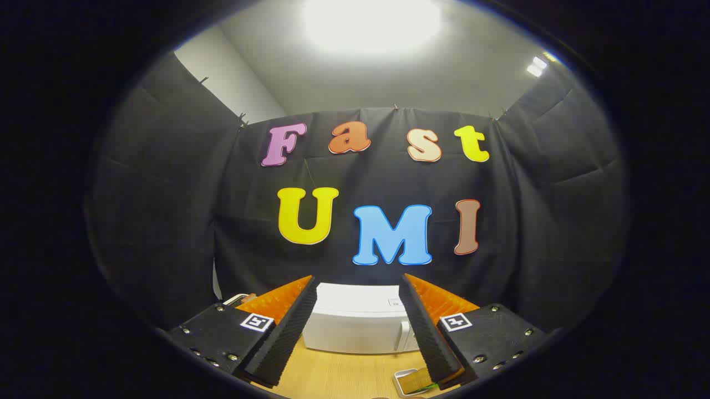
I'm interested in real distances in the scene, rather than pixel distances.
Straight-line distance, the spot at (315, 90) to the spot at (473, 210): 2344 millimeters.
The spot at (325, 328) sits 411 millimeters from the camera.
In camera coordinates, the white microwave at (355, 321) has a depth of 416 millimeters.
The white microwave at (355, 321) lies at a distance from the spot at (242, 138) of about 1314 millimeters.
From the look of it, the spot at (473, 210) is 744 millimeters from the camera.
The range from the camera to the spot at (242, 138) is 962 millimeters.
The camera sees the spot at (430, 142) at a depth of 857 millimeters.
